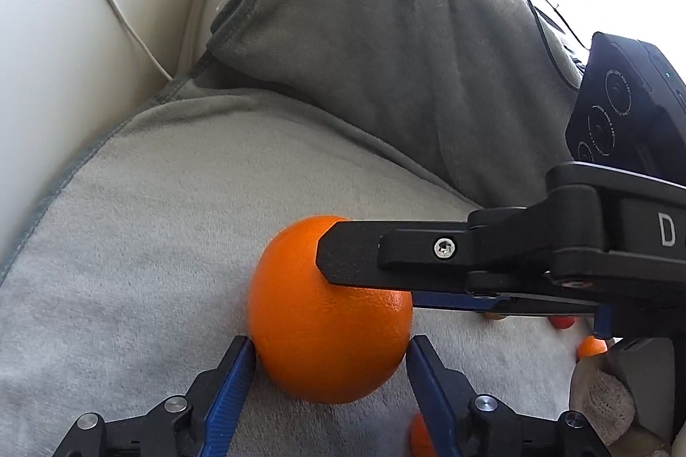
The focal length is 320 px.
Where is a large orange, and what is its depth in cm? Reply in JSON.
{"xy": [330, 312], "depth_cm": 9.4}
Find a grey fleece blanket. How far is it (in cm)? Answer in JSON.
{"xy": [130, 237], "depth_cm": 13.3}
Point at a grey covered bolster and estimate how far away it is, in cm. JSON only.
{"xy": [389, 60], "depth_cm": 21.7}
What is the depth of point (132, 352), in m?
0.10
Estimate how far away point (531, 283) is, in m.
0.06
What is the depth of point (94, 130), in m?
0.15
